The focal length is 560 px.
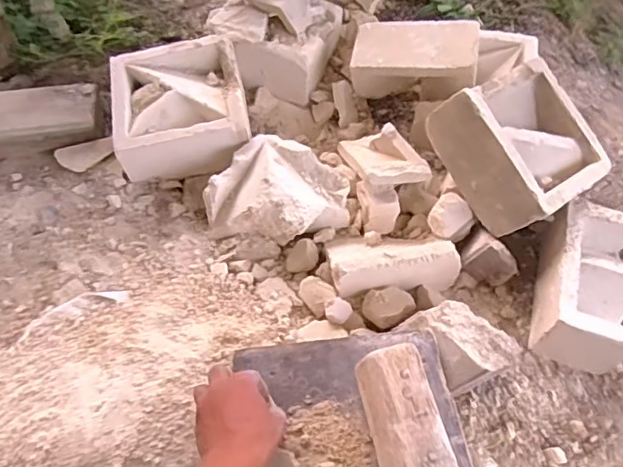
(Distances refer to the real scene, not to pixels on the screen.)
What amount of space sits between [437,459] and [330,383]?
16.5 centimetres

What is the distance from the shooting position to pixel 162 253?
795mm

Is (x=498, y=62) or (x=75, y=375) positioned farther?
(x=498, y=62)

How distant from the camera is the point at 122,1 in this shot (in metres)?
1.112

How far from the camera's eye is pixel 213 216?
0.805 meters

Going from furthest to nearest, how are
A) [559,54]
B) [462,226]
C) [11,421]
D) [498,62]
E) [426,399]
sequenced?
[559,54], [498,62], [462,226], [11,421], [426,399]

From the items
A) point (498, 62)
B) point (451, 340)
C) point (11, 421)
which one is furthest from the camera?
point (498, 62)

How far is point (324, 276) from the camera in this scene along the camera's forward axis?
2.513 feet

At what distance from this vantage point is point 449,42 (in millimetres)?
893

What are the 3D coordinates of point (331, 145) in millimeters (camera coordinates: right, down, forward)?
(35, -150, 957)

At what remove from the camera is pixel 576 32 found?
3.710ft

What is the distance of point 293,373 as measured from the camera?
2.083 ft

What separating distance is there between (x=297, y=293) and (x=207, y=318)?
5.00 inches

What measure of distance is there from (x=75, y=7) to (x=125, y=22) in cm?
8.9

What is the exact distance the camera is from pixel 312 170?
0.810 meters

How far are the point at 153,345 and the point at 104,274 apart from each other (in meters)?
0.170

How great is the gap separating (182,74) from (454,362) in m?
0.597

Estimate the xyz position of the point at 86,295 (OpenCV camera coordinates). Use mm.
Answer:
(-300, 83, 738)

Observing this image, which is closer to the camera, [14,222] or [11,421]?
[11,421]

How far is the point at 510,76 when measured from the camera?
0.804 m

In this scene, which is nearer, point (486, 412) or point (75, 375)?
point (75, 375)

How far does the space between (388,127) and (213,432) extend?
51.2 centimetres

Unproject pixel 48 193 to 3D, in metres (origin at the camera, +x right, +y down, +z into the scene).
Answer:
(-0.408, -0.062, 0.858)
